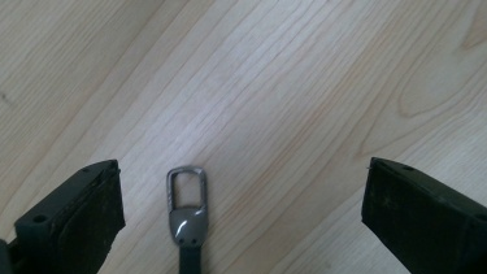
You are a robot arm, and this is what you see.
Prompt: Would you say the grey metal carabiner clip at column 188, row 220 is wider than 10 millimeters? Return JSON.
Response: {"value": true}

